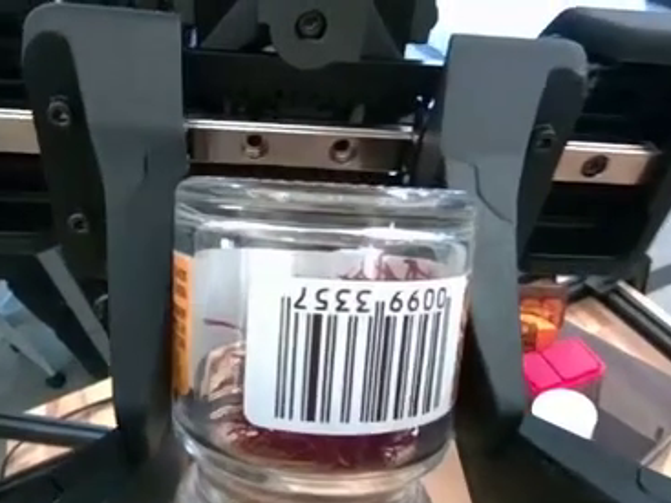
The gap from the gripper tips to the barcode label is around 1.5 inches.
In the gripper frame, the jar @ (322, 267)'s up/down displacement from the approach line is 1.4 inches up.
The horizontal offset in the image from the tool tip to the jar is 0.2 inches to the left.
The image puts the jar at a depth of 2.9 inches.
